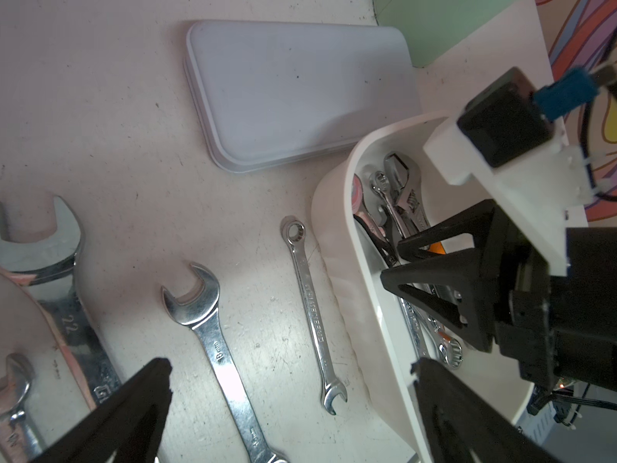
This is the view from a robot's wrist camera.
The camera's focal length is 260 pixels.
how far away is the spot at pixel column 395, row 167 from the camera in this shot
Answer in cm.

25.9 centimeters.

distance from the spot at pixel column 434, row 274 to the spot at pixel column 59, row 170, in cm?

23.9 centimeters.

What's the z-distance of the spot at pixel column 268, row 81 from the camera, in cm?

17.7 centimeters.

What is the Euclidean distance between the spot at pixel column 35, row 115 and the spot at pixel column 395, row 167, in cm?

26.9 centimeters.

At what distance from the camera does the spot at pixel column 434, row 274 appear, in cm?

18.2 centimeters.

Looking at this photo, what's the depth of the spot at pixel column 35, row 115, in cm?

13.4 centimeters.

depth check: the spot at pixel column 59, row 170 vs the spot at pixel column 336, row 432, which is farther

The spot at pixel column 336, row 432.

